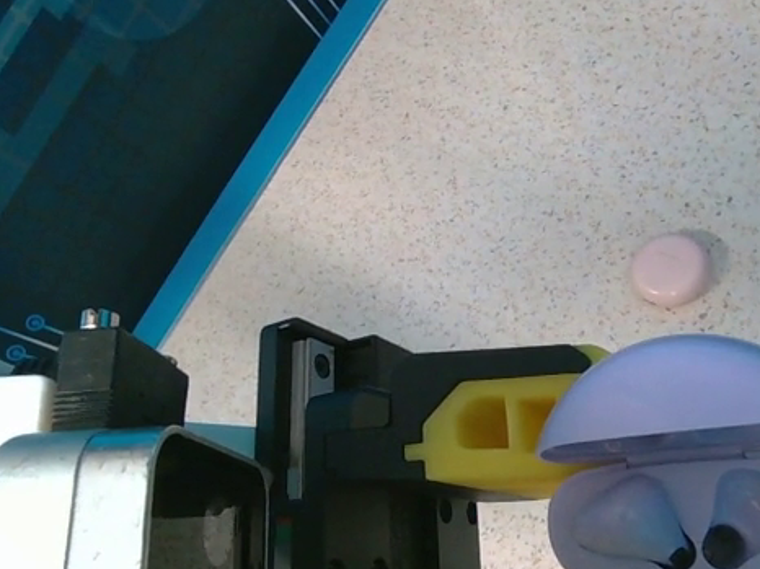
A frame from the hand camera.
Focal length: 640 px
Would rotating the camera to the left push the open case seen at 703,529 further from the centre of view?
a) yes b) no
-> a
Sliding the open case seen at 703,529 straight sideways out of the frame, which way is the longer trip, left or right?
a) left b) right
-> a
